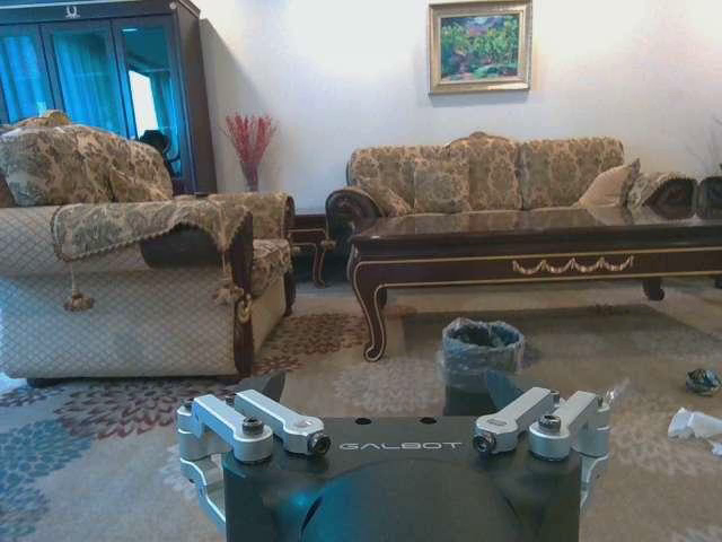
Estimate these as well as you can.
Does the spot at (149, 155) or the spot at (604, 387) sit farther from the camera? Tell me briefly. The farther one is the spot at (149, 155).
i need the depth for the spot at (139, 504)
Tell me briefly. Its depth is about 1.05 m.
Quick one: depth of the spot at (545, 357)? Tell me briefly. 1.76 m, roughly.
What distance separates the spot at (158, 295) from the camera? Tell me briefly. Close to 1.57 m.
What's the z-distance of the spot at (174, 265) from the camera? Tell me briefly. Close to 1.45 m.
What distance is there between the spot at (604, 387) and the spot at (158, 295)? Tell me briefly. Approximately 1.57 m.
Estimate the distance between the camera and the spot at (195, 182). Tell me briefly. I'd estimate 3.42 m.
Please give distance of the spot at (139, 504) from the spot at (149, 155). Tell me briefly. Estimated: 1.74 m.
